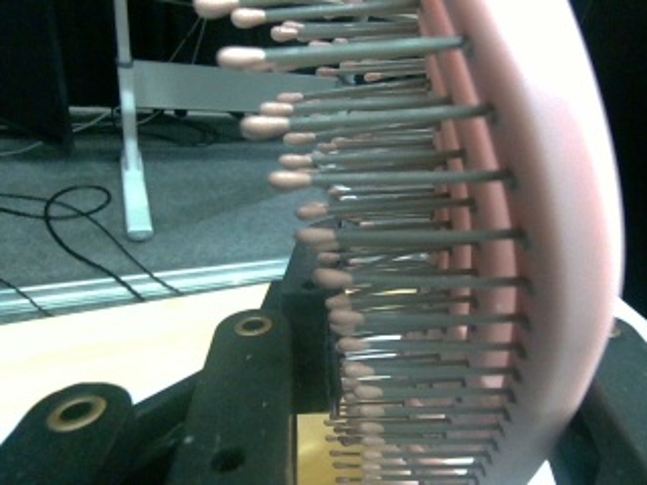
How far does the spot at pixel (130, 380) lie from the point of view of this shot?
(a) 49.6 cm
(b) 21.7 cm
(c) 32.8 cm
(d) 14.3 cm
c
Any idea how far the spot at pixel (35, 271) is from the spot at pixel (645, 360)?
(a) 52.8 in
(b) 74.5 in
a
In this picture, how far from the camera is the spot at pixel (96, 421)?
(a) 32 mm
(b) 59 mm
b
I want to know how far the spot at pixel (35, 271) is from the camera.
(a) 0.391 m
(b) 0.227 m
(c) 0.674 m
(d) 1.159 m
d
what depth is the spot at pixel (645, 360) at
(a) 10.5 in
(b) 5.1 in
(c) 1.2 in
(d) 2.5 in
d
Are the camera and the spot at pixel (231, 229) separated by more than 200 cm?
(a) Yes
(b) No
b
